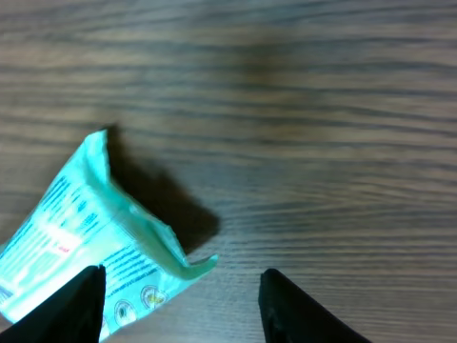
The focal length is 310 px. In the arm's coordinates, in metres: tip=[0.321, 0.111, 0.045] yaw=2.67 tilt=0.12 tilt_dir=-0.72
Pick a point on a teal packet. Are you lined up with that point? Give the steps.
Teal packet: pixel (88, 228)
Where the gripper would land: (197, 201)
Error right in the picture ≈ -0.043 m
Error up in the picture ≈ -0.003 m
Picture right, in the arm's axes = (cos(yaw), sin(yaw)) = (cos(2.67), sin(2.67)) = (-0.891, 0.454)
Picture up, in the arm's axes = (-sin(yaw), cos(yaw)) = (-0.454, -0.891)
Move = error right · picture right + error up · picture up = -0.043 · (-0.891, 0.454) + (-0.003) · (-0.454, -0.891) = (0.040, -0.017) m
New position = tip + move = (0.321, 0.111) + (0.040, -0.017) = (0.361, 0.094) m
Length of the move = √(0.040² + (-0.017)²) = 0.043 m
Lined up (within 0.02 m)? 0.043 ≥ 0.02, so no
